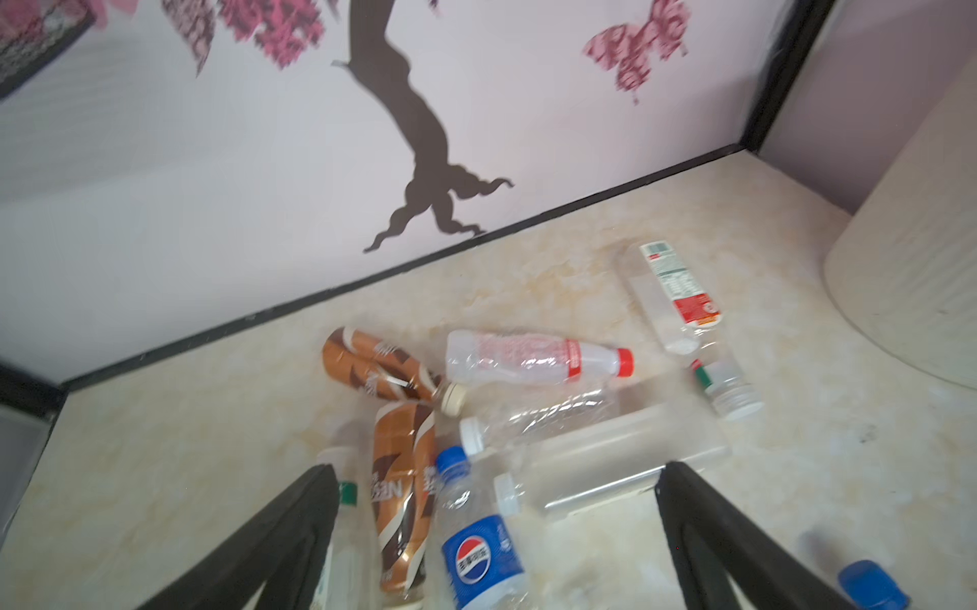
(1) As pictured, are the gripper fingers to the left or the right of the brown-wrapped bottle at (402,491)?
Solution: right
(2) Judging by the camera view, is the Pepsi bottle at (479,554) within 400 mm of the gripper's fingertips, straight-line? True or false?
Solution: true
